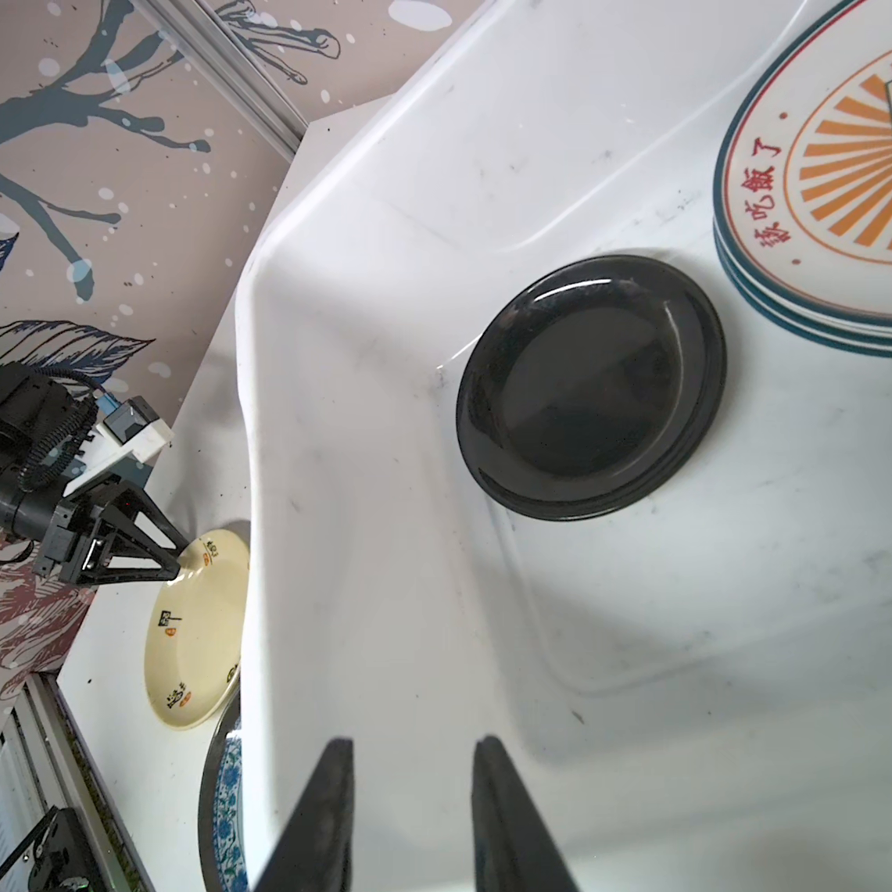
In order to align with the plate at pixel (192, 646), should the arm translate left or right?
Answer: Left.
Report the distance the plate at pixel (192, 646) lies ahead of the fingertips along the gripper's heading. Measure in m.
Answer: Approximately 0.283 m.
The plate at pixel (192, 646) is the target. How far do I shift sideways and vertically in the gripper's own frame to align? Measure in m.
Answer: Left by 0.187 m, down by 0.255 m.
